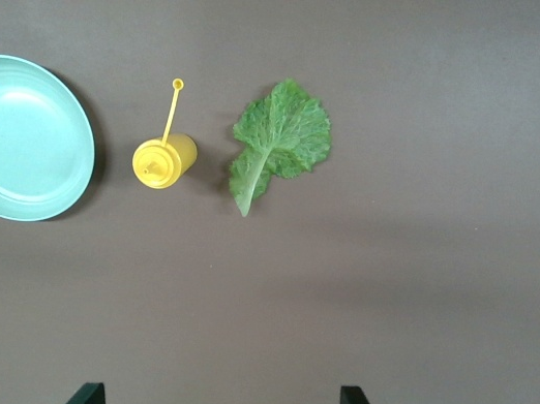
Loading items starting from the right side of the image, is the green lettuce leaf loaded after or before the yellow squeeze bottle @ <161, 159>?
before
If the yellow squeeze bottle @ <161, 159> were slid sideways to the farther side edge of the photo, which edge would it reach, right or left?
right
